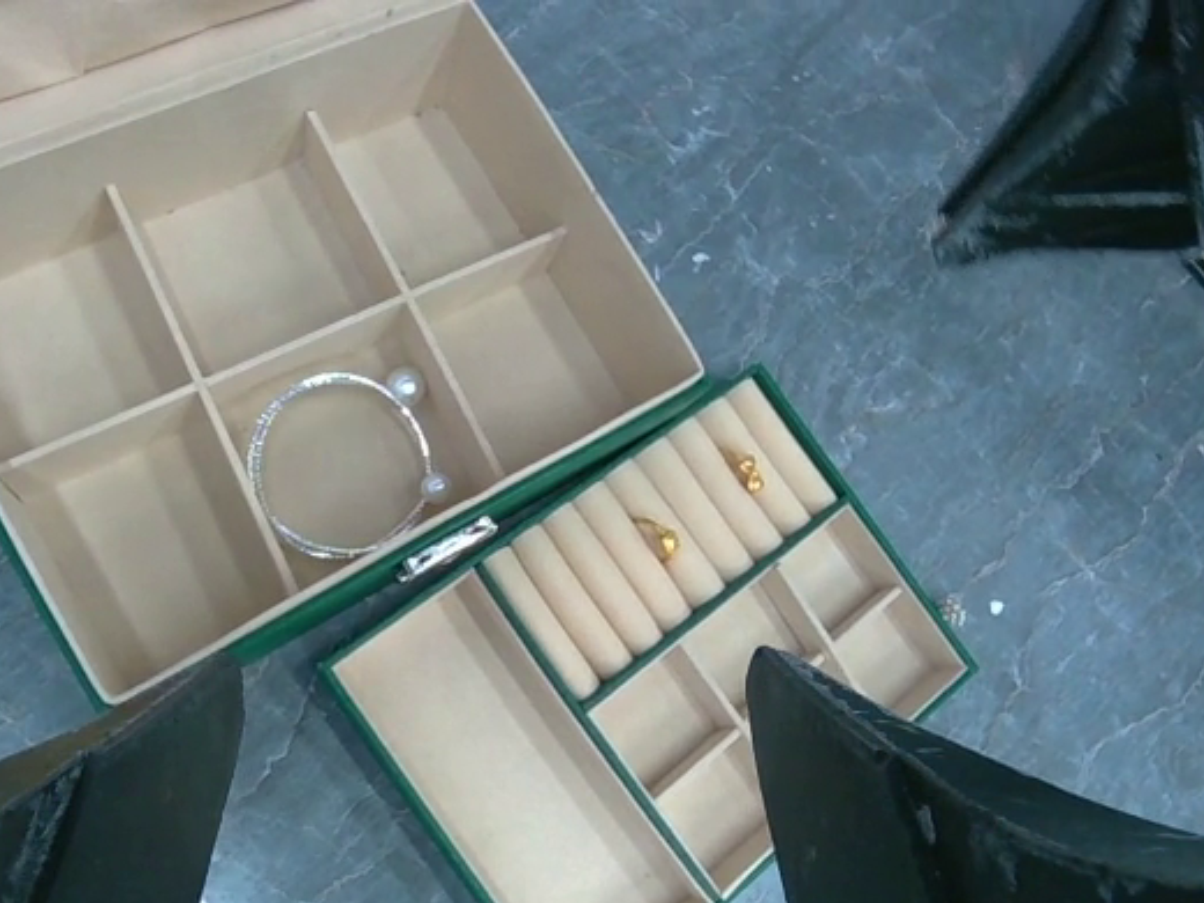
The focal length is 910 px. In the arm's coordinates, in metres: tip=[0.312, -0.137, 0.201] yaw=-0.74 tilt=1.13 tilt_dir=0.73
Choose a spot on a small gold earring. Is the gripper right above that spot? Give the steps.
Small gold earring: pixel (665, 542)
Going straight down, the gripper lands at: (392, 733)
Gap right in the image ≈ 0.099 m
Gap up in the image ≈ 0.070 m
Image right, in the arm's axes = (cos(yaw), sin(yaw)) = (cos(-0.74), sin(-0.74)) = (0.738, -0.674)
Image up, in the arm's axes = (-sin(yaw), cos(yaw)) = (0.674, 0.738)
Move = gap right * image right + gap up * image up = 0.099 * (0.738, -0.674) + 0.070 * (0.674, 0.738) = (0.120, -0.015) m
Goal = tip + move = (0.312, -0.137) + (0.120, -0.015) = (0.432, -0.152) m
Distance to move = sqrt(0.120^2 + (-0.015)^2) = 0.121 m
Lined up (within 0.02 m)? 0.121 >= 0.02, so no
